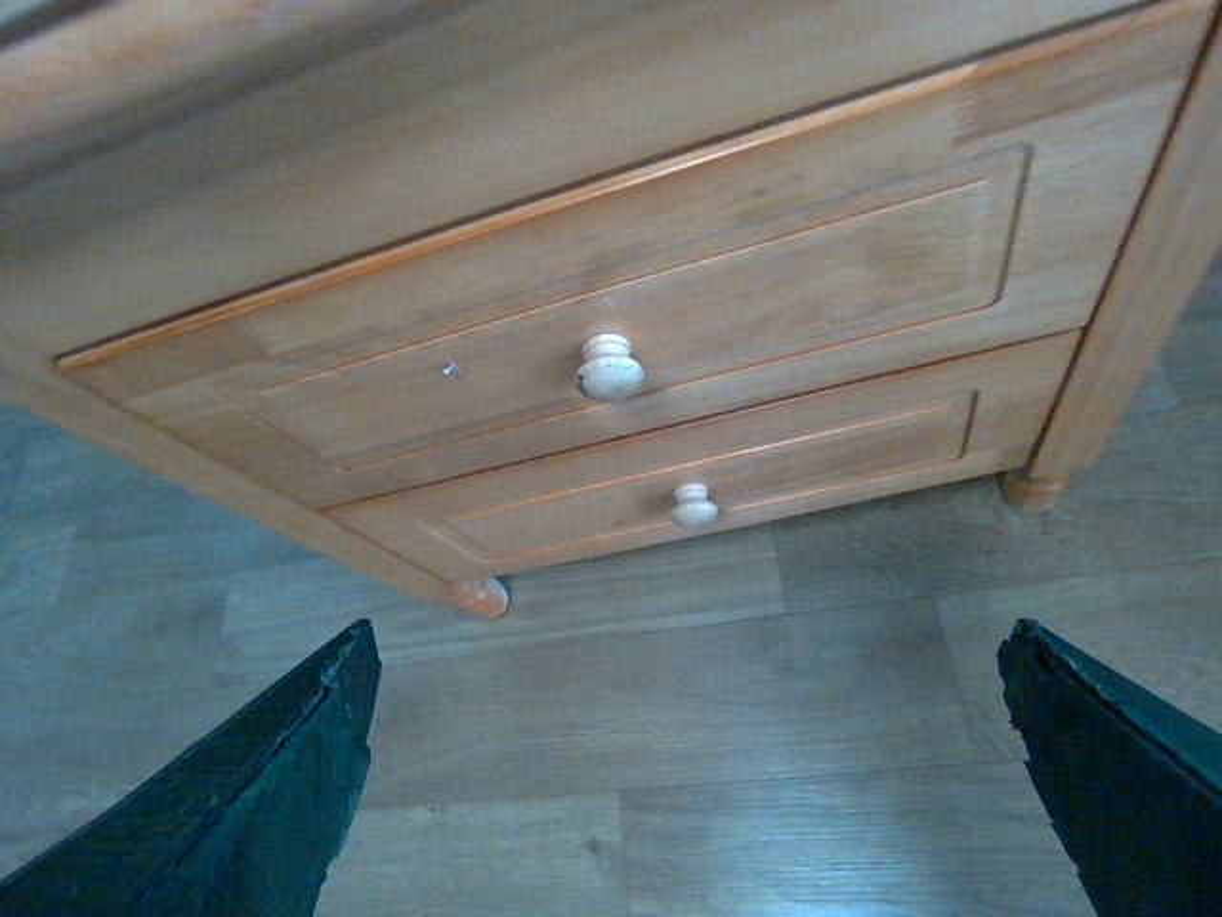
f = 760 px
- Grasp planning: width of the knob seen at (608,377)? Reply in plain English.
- I'd say 2.2 centimetres.
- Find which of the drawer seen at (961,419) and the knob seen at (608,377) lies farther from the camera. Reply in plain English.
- The drawer.
